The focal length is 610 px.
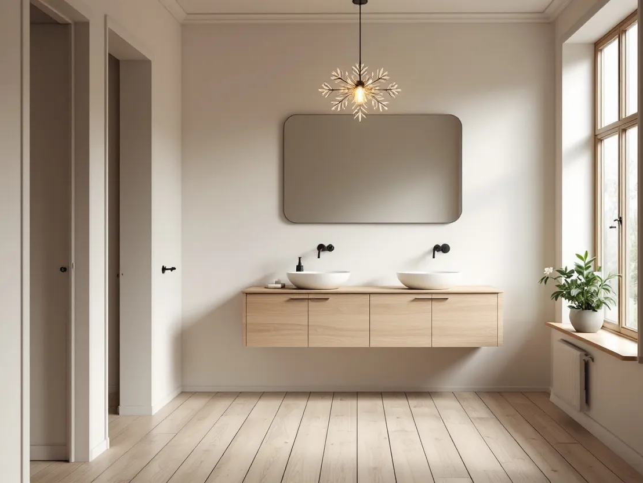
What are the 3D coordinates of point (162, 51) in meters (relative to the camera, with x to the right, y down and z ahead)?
(-1.13, -1.34, 4.32)

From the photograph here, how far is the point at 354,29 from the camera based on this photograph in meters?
4.73

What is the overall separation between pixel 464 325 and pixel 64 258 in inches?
103

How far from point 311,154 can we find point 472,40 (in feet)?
4.99

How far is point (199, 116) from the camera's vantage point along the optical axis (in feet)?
15.6

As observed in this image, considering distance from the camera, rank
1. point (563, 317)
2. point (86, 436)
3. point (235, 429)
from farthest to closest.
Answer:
point (563, 317) > point (235, 429) > point (86, 436)

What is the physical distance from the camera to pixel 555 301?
4.64 metres

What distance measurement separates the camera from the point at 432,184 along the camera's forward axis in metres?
4.70

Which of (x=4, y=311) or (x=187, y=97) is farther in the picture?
(x=187, y=97)

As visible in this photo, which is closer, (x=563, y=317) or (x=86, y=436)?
(x=86, y=436)

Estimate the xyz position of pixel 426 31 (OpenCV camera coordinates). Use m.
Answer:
(0.81, -1.62, 4.72)

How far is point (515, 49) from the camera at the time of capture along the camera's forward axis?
4.70 metres

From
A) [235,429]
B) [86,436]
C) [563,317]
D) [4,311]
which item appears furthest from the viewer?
[563,317]

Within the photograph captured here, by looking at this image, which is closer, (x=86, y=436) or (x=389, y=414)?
(x=86, y=436)

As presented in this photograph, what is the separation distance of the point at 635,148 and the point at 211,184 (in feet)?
9.68

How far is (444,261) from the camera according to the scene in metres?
4.72

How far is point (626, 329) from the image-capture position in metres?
3.77

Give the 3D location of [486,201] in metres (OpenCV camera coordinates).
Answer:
(1.27, -0.31, 4.72)

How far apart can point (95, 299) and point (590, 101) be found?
364 centimetres

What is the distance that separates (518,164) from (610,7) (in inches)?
52.1

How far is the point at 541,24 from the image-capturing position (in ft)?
15.4

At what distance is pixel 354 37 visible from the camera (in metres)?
4.73

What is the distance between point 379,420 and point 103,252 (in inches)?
79.4
